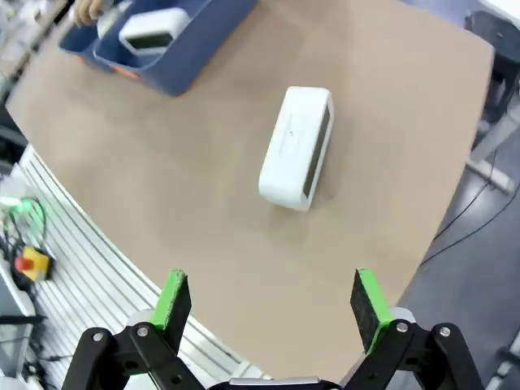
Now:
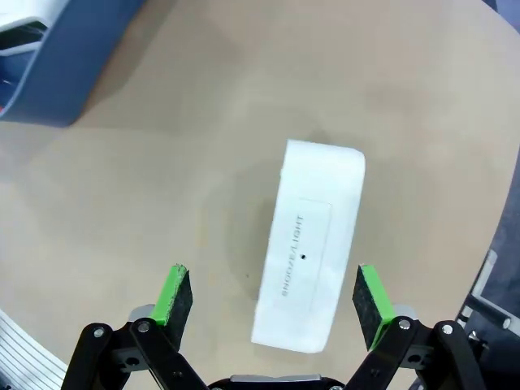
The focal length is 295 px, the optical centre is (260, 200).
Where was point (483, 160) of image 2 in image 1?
[442, 123]
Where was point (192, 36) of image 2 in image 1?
[257, 54]
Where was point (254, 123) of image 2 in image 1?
hidden
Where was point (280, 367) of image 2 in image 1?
[281, 251]
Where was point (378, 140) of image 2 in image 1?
[358, 107]
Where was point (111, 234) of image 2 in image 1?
[192, 154]
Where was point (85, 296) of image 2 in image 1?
[162, 193]
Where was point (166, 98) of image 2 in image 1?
[239, 84]
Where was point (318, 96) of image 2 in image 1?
[324, 84]
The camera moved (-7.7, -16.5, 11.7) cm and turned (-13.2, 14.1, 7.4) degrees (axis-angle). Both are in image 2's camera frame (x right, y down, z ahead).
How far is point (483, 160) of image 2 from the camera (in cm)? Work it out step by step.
Same point in image 1: (442, 123)
Lens distortion: too large to triangulate
Depth by eye ≈ 22.1 cm
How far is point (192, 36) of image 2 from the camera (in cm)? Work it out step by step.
Same point in image 1: (257, 54)
Lens distortion: too large to triangulate
Depth by eye ≈ 22.9 cm
